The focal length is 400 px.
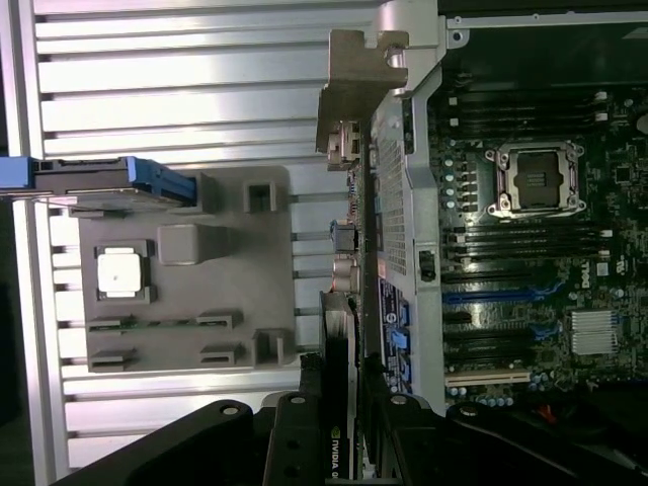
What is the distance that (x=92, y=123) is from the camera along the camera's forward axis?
41.6 centimetres

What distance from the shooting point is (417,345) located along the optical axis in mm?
258

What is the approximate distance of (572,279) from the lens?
40.7 cm

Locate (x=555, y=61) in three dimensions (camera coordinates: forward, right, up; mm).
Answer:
(330, 195, 156)

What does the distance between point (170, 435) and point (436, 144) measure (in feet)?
1.226

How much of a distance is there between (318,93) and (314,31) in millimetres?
64

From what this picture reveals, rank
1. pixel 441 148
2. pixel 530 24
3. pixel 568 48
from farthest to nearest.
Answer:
pixel 441 148 → pixel 568 48 → pixel 530 24

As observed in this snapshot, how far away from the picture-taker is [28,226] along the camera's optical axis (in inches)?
16.37

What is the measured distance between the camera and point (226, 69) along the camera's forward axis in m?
0.413

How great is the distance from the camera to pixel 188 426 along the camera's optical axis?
9.3 cm

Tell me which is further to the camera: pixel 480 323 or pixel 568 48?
pixel 480 323

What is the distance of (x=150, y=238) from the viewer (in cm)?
41.0

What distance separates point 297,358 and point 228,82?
0.300m

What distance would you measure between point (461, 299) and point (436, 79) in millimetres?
225

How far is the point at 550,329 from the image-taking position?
408 millimetres

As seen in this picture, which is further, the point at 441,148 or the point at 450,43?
the point at 441,148

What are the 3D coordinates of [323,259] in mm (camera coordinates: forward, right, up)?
(424, 0, -13)

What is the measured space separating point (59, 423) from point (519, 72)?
58.1 centimetres

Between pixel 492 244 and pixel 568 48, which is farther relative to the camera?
pixel 492 244

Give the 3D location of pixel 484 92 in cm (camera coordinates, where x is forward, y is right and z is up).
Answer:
(39.7, 16.2, 15.6)

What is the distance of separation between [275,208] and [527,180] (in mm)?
254

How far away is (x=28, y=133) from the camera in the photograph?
414 millimetres

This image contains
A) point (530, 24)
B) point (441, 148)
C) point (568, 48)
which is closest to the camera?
point (530, 24)
